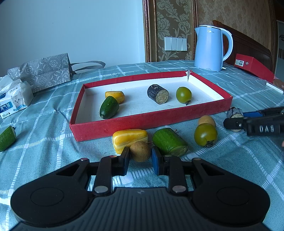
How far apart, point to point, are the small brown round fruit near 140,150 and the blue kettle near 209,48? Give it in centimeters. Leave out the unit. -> 61.7
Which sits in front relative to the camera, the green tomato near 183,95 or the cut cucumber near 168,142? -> cut cucumber
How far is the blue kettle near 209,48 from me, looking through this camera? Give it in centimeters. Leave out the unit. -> 50.7
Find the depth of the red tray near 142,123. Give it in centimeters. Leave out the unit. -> 19.9
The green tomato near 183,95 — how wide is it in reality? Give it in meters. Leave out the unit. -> 0.036
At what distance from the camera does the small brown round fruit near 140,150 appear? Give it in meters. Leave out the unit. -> 0.140
